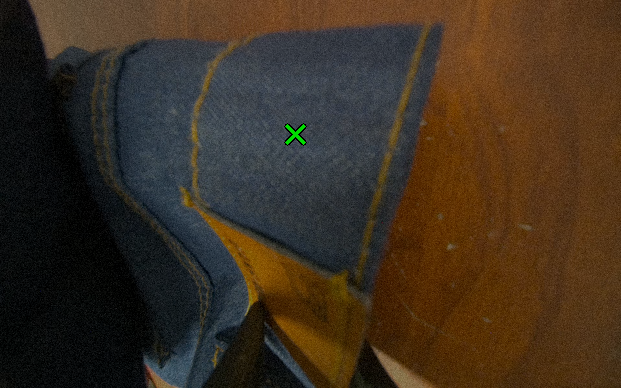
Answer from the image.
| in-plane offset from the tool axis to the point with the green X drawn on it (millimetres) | 0 left; 74 up |
